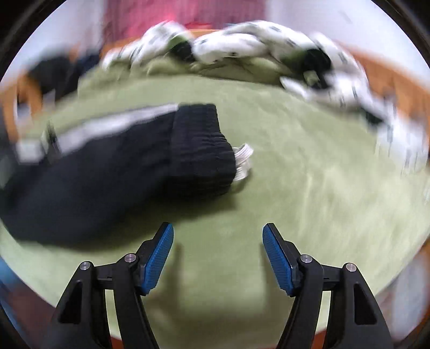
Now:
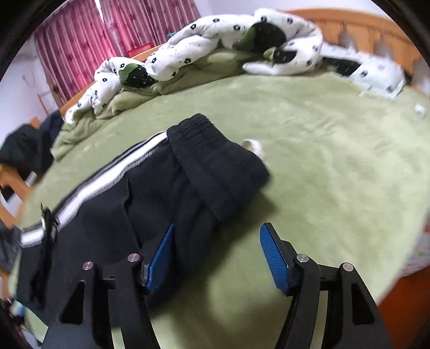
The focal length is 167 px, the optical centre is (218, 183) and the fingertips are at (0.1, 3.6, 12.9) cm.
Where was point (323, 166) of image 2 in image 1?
[302, 189]
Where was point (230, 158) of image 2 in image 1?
[213, 149]
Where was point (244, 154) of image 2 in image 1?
[226, 151]
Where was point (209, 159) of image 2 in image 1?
[197, 143]
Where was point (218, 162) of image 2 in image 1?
[203, 149]
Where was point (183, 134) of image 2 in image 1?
[189, 115]
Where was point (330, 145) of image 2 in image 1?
[319, 176]
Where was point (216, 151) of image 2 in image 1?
[206, 139]
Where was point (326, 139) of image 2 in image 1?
[317, 169]
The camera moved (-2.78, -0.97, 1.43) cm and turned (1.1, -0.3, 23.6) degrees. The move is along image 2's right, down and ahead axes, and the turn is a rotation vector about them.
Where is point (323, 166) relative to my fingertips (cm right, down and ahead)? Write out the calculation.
Same point in image 1: (302, 189)
Lens distortion: too large to triangulate
Depth by eye ≈ 16.6 cm
Right of the camera ≈ 12.4 cm
Down from the camera ≈ -2.0 cm
Offset = (right, down, depth) - fingertips = (12.4, -2.0, 16.6) - (0.1, 3.6, 12.9) = (12.3, -5.6, 3.7) cm
Between the fingers? no
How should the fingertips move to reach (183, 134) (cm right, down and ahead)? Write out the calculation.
Same point in image 1: (189, 115)
Lens distortion: too large to triangulate
Depth by eye ≈ 17.1 cm
Right of the camera ≈ -3.7 cm
Down from the camera ≈ -5.2 cm
Offset = (right, down, depth) - fingertips = (-3.7, -5.2, 17.1) - (0.1, 3.6, 12.9) = (-3.8, -8.8, 4.2) cm
Between the fingers? no
